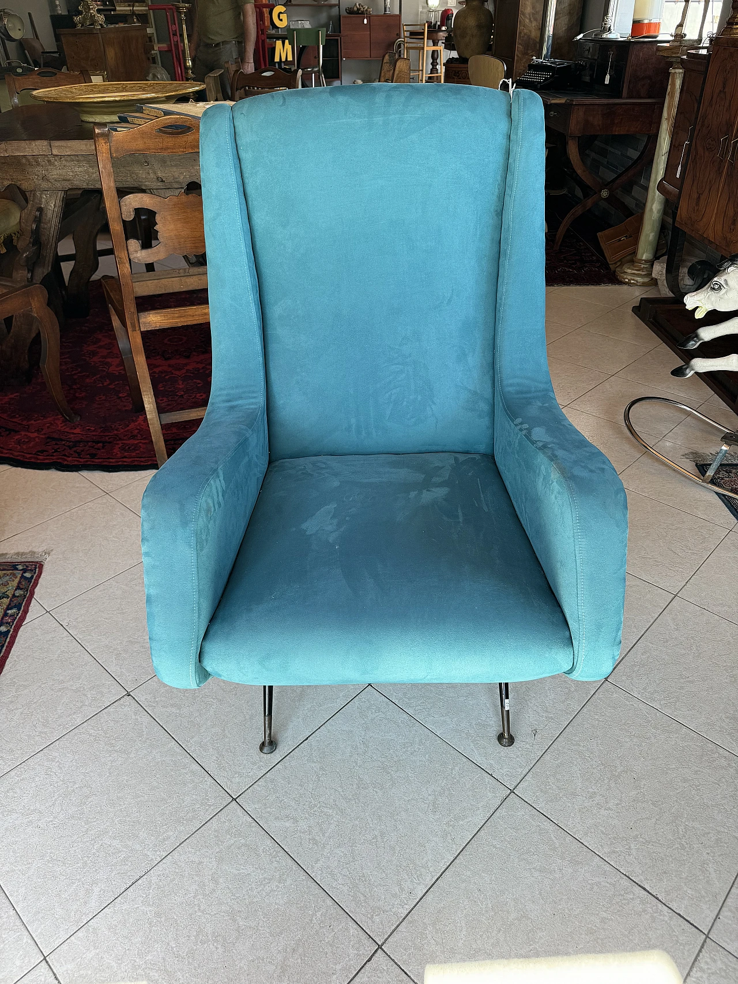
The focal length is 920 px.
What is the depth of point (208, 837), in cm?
139.7
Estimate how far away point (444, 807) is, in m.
1.43
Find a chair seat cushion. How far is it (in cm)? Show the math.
Location: (387, 580)
Edges: (228, 583), (543, 577)
Span in pixels = √((543 − 228)² + (583 − 577)²) = 315 px
Actual span ≈ 44.4 cm
Distance from the camera = focal length × actual span / span in pixels = 920 × 44.4 / 315 = 129.7 cm
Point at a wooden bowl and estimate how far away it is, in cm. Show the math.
Location: (115, 95)
Edges: (34, 97), (204, 87)
Span in pixels = √((204 − 34)² + (97 − 87)²) = 170 px
Actual span ≈ 46.0 cm
Distance from the camera = focal length × actual span / span in pixels = 920 × 46.0 / 170 = 248.9 cm
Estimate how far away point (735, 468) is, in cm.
222.7
